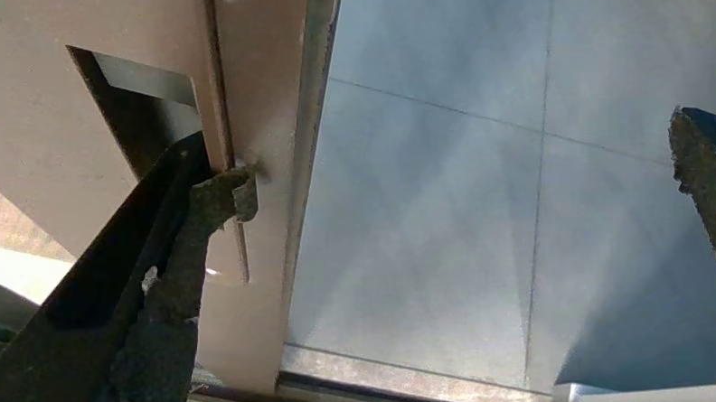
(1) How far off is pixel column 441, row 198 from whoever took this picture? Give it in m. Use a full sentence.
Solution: The estimated depth of pixel column 441, row 198 from the camera is 1.430 m.
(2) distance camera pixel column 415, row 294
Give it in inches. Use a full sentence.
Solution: The camera is separated from pixel column 415, row 294 by 52.8 in.
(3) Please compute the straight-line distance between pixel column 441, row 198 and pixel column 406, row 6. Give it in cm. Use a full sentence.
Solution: Pixel column 441, row 198 and pixel column 406, row 6 are 57.6 cm apart.
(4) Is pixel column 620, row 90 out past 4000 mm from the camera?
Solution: No
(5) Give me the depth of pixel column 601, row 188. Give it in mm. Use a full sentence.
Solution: Pixel column 601, row 188 sits 1516 mm from the camera.
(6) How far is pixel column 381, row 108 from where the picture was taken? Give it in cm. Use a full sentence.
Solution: The depth of pixel column 381, row 108 is 148.5 cm.
